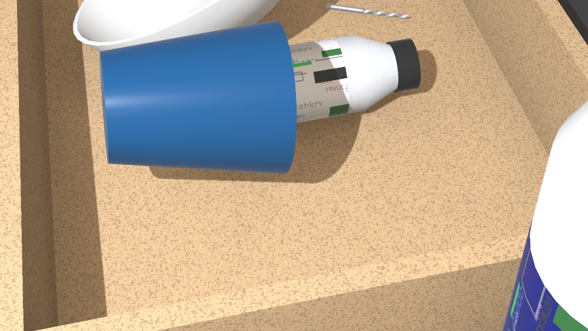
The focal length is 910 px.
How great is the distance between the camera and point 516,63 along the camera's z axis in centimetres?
53.7

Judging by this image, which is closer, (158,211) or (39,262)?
(39,262)

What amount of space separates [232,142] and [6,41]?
145mm

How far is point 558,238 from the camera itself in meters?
0.264

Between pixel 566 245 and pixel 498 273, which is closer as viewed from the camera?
pixel 566 245

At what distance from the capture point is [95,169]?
51.7 centimetres

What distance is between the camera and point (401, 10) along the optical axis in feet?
1.984

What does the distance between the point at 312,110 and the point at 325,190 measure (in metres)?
0.047

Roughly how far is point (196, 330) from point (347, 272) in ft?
0.218

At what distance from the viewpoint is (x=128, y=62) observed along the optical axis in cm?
42.6

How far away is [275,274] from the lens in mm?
465

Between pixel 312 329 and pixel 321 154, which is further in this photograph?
pixel 321 154

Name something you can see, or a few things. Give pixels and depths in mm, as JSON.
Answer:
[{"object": "cup", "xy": [203, 101], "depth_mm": 422}]

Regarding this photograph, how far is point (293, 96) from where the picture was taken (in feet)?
1.399

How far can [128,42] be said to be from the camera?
0.501 metres

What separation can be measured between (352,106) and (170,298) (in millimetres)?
152

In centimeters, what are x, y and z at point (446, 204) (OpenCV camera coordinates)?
(8.3, 2.1, 49.3)

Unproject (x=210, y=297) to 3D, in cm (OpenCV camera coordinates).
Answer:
(-3.4, 5.4, 37.1)
